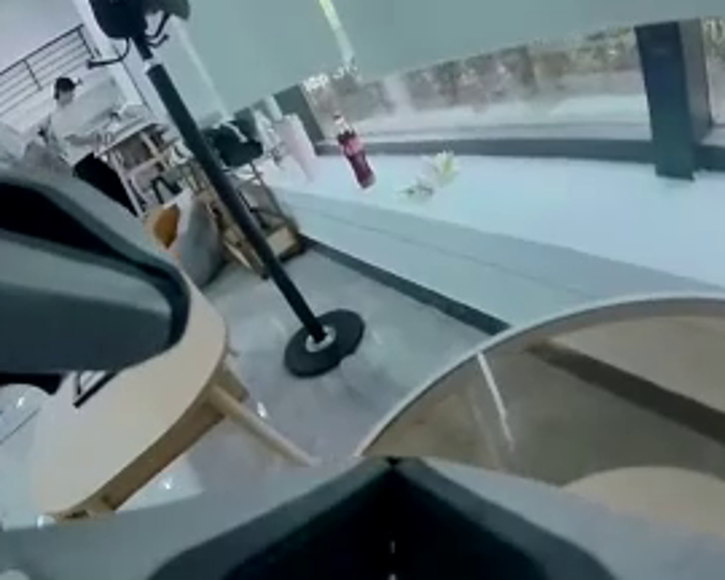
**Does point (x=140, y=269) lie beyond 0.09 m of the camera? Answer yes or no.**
yes

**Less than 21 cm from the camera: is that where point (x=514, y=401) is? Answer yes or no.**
no

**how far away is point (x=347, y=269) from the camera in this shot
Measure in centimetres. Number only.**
181.8

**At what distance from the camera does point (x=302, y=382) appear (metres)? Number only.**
1.373

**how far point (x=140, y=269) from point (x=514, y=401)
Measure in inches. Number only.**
17.7

